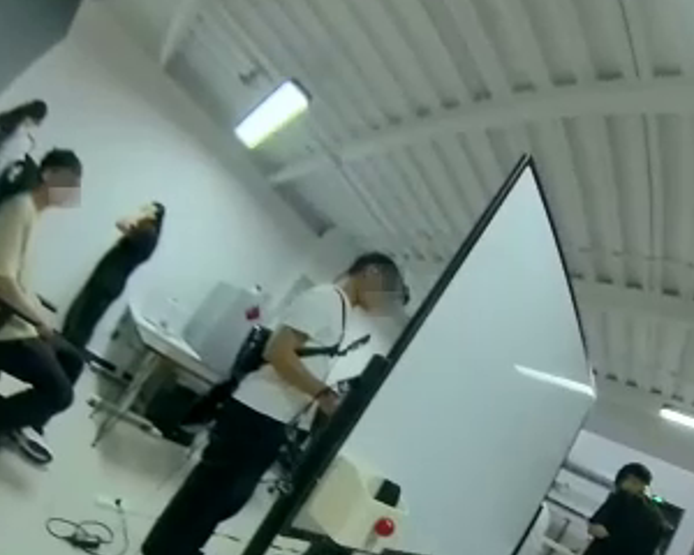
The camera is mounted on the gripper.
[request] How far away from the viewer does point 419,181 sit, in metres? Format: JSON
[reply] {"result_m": 3.16}
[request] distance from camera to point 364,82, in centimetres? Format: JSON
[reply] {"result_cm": 264}
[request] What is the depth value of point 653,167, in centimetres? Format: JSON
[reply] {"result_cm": 157}
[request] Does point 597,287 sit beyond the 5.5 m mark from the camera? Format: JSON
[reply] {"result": false}
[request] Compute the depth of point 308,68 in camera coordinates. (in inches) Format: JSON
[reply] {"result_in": 112}
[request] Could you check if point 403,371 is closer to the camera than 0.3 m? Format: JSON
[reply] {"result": false}
